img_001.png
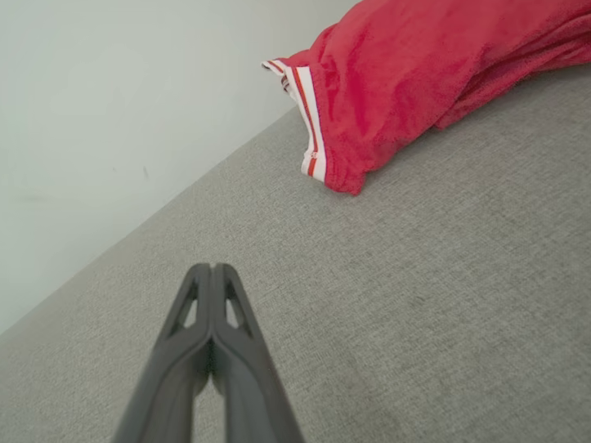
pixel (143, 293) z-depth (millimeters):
305
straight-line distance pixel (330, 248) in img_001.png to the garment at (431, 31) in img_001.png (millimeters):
135
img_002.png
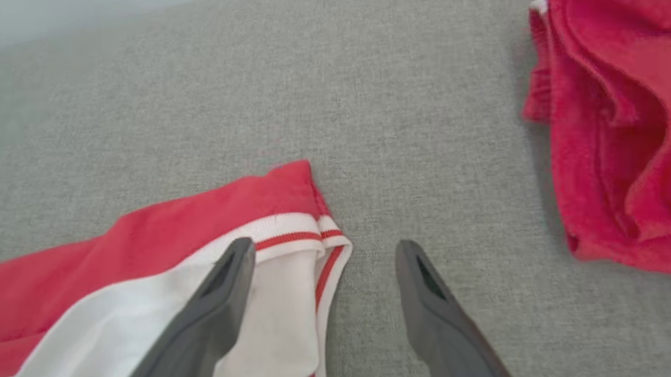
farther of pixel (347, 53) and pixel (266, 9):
pixel (266, 9)
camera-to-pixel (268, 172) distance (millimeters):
176
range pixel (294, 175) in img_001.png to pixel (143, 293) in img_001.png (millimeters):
150
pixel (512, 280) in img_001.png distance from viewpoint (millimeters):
180
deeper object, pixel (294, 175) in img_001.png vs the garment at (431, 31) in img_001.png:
pixel (294, 175) in img_001.png
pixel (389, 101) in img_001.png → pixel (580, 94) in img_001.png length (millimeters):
90
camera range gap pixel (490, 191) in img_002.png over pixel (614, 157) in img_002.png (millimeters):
29
